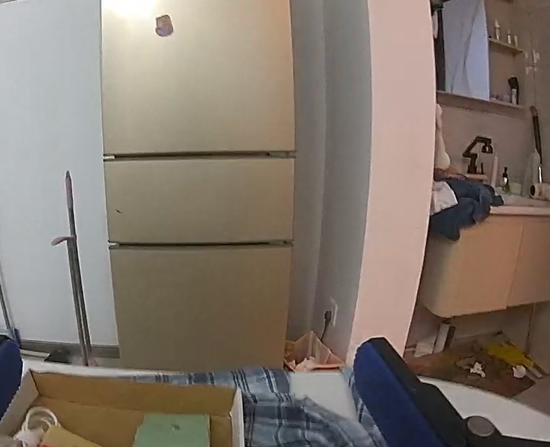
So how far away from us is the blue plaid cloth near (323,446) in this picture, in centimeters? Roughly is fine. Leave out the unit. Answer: 34
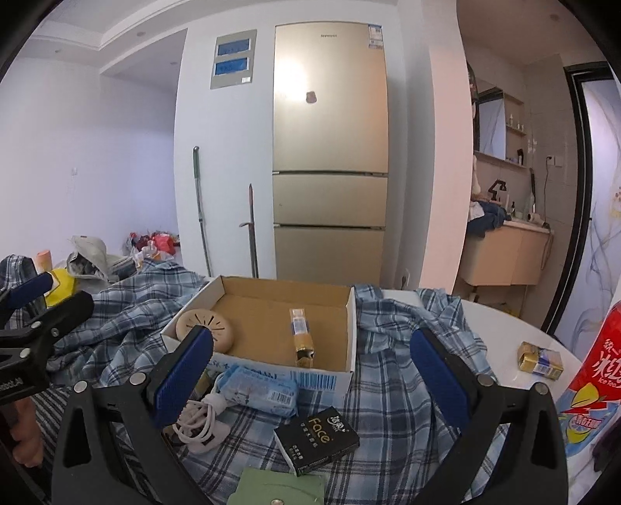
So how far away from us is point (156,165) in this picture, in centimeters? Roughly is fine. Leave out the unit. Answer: 262
